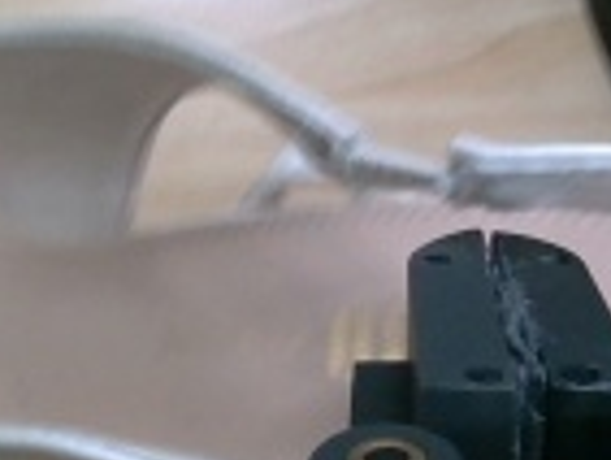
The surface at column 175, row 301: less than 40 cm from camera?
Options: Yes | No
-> Yes
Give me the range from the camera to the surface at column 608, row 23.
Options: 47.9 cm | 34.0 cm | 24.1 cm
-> 24.1 cm
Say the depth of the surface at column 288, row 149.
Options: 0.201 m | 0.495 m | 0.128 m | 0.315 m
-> 0.201 m
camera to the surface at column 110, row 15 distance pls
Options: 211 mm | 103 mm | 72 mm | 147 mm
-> 211 mm
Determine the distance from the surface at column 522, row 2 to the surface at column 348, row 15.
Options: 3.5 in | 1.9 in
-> 1.9 in
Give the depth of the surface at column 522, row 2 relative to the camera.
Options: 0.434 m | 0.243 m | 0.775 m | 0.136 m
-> 0.243 m
